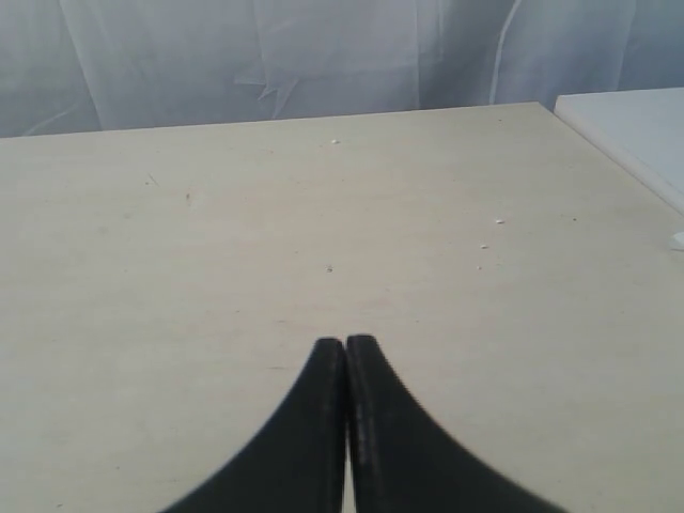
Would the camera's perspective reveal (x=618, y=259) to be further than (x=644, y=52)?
No

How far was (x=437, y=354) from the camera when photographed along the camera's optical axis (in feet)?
1.098

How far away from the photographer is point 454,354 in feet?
1.096

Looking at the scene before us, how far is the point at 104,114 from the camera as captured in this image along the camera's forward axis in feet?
2.431

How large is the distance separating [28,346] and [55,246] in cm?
11.5

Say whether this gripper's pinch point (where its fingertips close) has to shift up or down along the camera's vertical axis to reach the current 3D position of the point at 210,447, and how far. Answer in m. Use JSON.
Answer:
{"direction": "down", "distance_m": 0.081}

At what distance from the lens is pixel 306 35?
2.256 feet

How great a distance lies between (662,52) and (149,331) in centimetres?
72.5

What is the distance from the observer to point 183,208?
0.483 m

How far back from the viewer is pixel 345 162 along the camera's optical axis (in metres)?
0.548

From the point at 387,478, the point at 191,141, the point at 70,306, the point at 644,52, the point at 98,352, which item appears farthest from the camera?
the point at 644,52

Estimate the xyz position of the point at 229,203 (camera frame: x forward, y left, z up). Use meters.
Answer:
(0.490, 0.103, 0.029)

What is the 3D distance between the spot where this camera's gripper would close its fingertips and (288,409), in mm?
37

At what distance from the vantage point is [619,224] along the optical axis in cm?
44.4

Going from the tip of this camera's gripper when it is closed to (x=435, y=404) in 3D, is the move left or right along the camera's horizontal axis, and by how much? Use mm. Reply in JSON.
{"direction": "right", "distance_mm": 53}

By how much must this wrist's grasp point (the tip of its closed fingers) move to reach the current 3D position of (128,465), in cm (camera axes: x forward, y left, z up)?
(16.0, 11.3, -8.8)

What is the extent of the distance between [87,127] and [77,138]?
15.6 cm

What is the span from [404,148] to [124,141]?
31.6 centimetres

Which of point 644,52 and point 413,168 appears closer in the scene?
point 413,168

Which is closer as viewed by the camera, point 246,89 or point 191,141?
point 191,141

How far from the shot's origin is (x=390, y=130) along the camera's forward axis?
0.611m

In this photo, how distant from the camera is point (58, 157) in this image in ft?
1.882

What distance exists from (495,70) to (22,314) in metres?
0.618

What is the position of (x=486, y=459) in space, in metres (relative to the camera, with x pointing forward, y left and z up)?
(0.277, -0.076, -0.117)

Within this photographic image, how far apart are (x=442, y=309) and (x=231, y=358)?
0.147m

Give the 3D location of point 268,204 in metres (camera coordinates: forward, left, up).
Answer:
(0.486, 0.066, 0.028)

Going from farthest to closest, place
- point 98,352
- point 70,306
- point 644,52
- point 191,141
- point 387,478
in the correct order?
point 644,52 > point 191,141 > point 70,306 > point 98,352 > point 387,478
